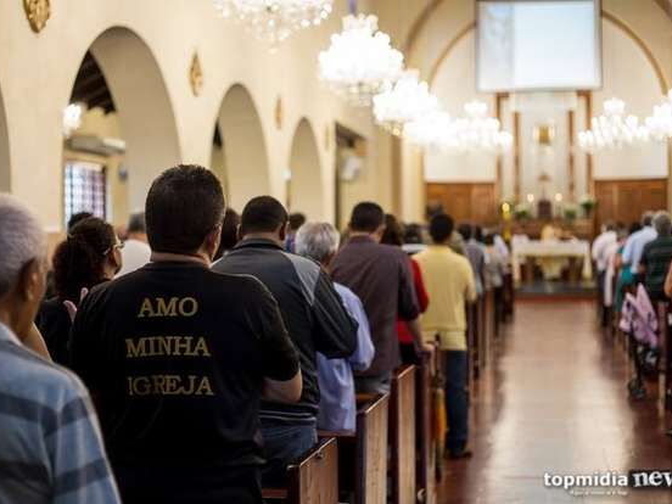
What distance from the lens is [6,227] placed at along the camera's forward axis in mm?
2282

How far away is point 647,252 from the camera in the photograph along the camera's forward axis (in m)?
10.7

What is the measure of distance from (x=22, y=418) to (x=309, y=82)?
1522 centimetres

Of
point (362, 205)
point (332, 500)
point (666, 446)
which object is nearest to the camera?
point (332, 500)

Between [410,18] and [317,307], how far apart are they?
18023 mm

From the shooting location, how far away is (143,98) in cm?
1073

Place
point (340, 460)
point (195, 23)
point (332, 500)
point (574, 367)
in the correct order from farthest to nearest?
1. point (574, 367)
2. point (195, 23)
3. point (340, 460)
4. point (332, 500)

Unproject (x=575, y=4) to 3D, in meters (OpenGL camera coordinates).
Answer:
(4.08, 4.22, -19.67)

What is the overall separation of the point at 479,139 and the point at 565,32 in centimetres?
435

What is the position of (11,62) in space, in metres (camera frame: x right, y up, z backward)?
(-2.09, 1.22, -7.39)

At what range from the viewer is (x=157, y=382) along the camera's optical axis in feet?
10.1

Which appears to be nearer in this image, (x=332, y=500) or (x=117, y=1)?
(x=332, y=500)

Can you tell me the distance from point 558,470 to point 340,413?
3.08 metres

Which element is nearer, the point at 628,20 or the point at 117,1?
the point at 117,1

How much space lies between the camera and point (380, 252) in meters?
6.97

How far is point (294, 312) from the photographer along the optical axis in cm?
448

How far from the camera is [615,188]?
99.1 feet

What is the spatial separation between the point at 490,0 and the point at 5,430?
17459 mm

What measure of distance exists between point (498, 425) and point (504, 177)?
21.7 m

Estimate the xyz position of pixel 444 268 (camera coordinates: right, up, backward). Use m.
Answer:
(0.82, -0.12, -8.70)

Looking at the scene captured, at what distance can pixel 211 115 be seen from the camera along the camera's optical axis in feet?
39.4

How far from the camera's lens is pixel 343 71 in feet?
44.1
